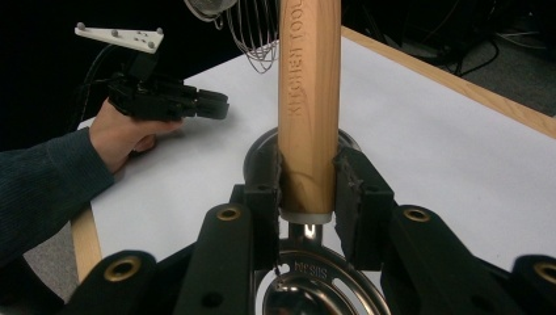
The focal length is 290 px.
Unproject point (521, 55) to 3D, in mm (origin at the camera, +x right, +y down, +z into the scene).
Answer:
(1252, -519, 1455)

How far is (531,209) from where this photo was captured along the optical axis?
0.925 feet

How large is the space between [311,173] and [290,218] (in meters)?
0.017

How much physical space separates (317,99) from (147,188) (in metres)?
0.325

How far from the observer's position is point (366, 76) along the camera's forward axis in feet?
1.503

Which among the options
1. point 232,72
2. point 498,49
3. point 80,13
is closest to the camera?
point 232,72

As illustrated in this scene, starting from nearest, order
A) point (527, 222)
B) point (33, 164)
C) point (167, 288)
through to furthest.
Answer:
point (167, 288)
point (527, 222)
point (33, 164)

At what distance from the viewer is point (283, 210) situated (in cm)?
9.7

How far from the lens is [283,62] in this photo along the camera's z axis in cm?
10.0

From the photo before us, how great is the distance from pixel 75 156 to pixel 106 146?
0.112 feet

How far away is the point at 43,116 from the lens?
1.132 m

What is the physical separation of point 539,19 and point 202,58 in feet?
5.670

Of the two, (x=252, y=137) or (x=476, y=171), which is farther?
(x=252, y=137)

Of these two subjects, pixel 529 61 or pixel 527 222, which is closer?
pixel 527 222

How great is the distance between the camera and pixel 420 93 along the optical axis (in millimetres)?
415

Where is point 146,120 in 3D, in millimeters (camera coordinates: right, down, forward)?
(-158, -44, 343)

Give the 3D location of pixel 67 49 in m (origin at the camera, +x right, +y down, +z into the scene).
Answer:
(-0.773, -0.396, 1.041)

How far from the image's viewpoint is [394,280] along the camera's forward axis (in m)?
0.068

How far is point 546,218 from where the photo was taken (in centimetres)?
27.4

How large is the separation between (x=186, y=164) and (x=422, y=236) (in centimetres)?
35.2

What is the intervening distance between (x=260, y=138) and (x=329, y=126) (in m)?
0.300

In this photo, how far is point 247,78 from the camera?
0.498 m
